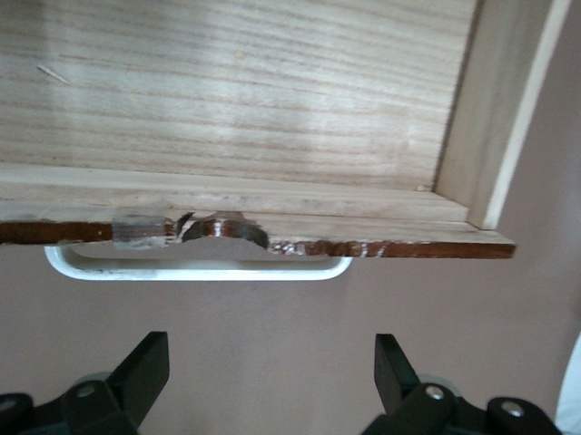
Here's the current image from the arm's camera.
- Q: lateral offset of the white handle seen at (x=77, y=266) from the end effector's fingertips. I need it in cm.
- 10 cm to the left, roughly.
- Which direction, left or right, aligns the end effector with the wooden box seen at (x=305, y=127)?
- Right, that's it.
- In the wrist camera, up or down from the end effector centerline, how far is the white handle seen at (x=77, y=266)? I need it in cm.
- It's 4 cm up.
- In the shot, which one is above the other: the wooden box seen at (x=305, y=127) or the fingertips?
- In the shot, the wooden box seen at (x=305, y=127) is above the fingertips.
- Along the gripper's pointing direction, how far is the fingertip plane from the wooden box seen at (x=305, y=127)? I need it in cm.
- About 6 cm along the axis.
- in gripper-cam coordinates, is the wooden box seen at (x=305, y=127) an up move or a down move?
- Up.
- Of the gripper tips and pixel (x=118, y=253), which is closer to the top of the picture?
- Pixel (x=118, y=253) is closer to the top edge than the gripper tips.
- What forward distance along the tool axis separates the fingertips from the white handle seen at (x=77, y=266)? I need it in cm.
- The white handle seen at (x=77, y=266): 2 cm.
